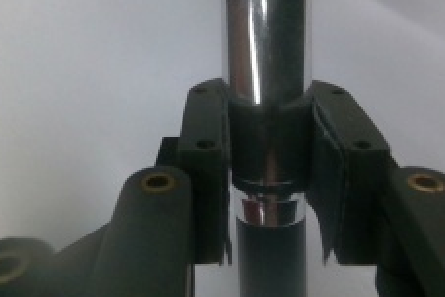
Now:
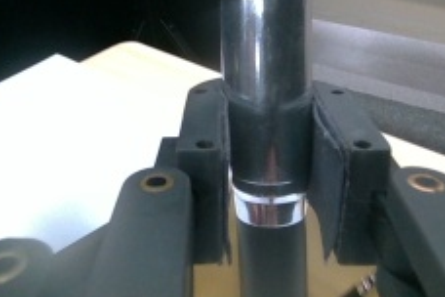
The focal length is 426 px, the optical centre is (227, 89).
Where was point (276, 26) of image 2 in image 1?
moved
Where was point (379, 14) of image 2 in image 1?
out of view
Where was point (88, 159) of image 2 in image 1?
out of view
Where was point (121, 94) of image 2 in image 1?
out of view
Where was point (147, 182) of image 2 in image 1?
on the gripper
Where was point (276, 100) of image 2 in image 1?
moved
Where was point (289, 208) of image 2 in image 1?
moved
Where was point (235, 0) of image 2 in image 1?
on the gripper
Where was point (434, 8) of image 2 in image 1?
out of view
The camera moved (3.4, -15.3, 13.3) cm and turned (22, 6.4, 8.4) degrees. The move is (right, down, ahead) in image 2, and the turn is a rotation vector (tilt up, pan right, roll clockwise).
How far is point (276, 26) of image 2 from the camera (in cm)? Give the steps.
Same point in image 1: it moved, so can't triangulate
Depth ≈ 8.1 cm
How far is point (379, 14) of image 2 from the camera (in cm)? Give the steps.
Same point in image 1: out of view, so can't triangulate
Depth ≈ 137.0 cm
